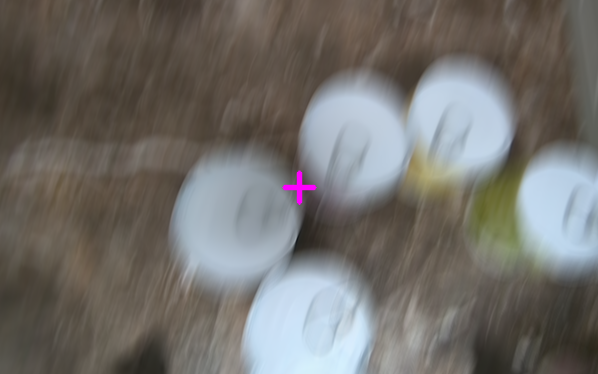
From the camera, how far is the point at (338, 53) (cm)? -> The point at (338, 53) sits about 27.7 cm away.
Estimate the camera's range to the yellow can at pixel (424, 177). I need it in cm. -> Around 22.3 cm.
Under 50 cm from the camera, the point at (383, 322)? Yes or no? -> yes
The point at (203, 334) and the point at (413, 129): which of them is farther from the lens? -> The point at (203, 334) is more distant.
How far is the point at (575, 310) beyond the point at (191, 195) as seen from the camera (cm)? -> The point at (575, 310) is farther by 5.8 cm.
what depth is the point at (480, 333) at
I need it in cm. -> Somewhere near 24.5 cm.
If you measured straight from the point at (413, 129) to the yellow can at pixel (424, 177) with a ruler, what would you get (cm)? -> 3.8 cm or so.
